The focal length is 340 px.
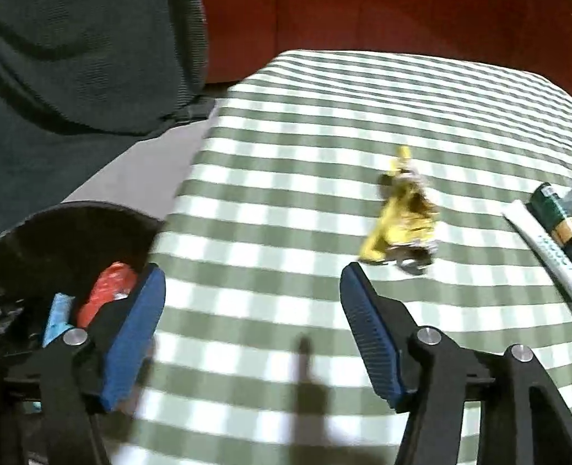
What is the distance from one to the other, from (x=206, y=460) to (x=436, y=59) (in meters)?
0.51

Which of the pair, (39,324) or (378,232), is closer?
(378,232)

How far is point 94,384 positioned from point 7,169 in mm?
1342

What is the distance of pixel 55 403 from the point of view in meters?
0.05

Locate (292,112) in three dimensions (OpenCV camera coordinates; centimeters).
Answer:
(0.6, -9.5, 25.7)

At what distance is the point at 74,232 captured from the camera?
263 mm

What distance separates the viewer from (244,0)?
3.135 ft

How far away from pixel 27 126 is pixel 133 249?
45.32 inches

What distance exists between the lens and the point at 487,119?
29.8 cm

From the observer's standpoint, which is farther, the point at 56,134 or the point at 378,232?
the point at 56,134

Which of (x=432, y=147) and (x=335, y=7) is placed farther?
(x=335, y=7)

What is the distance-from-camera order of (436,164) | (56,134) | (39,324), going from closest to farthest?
(436,164) < (39,324) < (56,134)

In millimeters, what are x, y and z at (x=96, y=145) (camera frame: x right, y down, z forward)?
(-677, -297, 1056)

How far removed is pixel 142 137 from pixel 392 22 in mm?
1084

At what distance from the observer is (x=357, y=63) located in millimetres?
371

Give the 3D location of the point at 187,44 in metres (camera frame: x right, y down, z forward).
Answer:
(-0.335, -0.647, 1.012)

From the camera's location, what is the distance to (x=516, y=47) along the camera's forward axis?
51.95 inches

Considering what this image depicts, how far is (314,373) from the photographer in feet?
0.47

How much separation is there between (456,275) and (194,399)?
0.490 feet

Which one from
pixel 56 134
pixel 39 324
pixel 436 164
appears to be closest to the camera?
pixel 436 164

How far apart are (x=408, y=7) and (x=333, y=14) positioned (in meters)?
0.34

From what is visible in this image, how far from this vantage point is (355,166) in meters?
0.22

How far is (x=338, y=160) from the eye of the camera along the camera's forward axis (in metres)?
0.23
